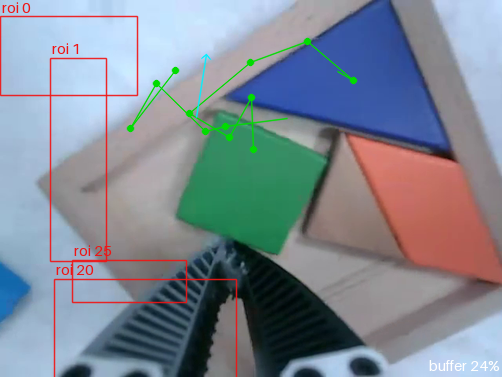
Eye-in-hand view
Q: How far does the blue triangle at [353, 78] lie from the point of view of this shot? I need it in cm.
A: 9.9
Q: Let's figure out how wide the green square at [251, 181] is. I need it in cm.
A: 3.6
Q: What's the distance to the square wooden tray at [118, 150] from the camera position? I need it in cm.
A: 10.9
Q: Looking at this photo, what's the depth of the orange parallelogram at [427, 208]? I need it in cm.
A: 11.0
